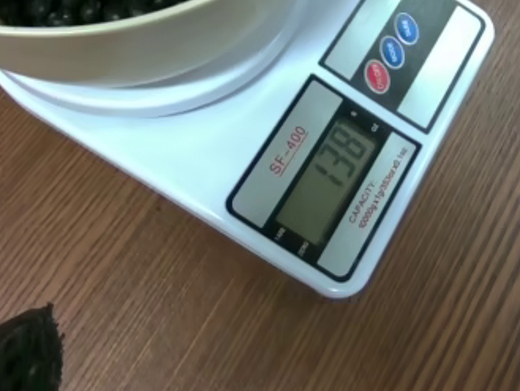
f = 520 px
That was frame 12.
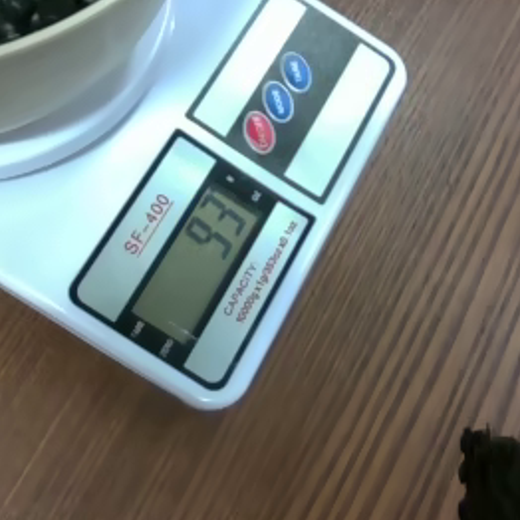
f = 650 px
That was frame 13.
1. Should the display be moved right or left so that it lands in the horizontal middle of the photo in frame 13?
Right
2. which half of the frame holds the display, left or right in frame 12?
Right
